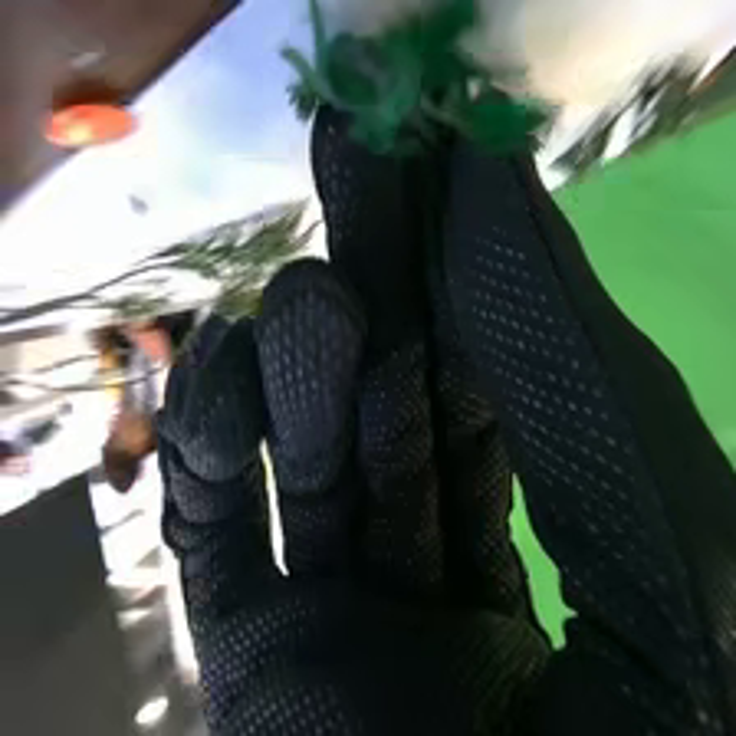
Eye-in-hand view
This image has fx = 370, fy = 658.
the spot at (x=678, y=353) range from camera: 1.081 m.
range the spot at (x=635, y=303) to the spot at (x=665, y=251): 0.108 m.
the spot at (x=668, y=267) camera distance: 1.068 m.
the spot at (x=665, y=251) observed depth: 1.068 m.
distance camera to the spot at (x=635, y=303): 1.114 m.
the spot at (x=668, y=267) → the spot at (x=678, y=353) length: 0.145 m.
